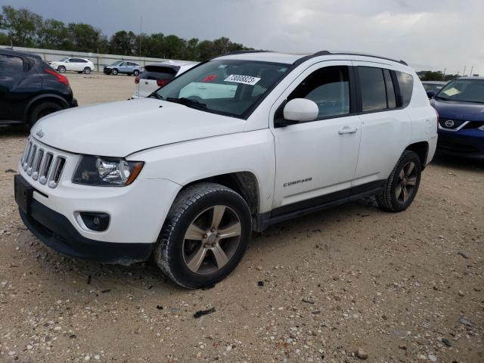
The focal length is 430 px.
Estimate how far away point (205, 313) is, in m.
3.000
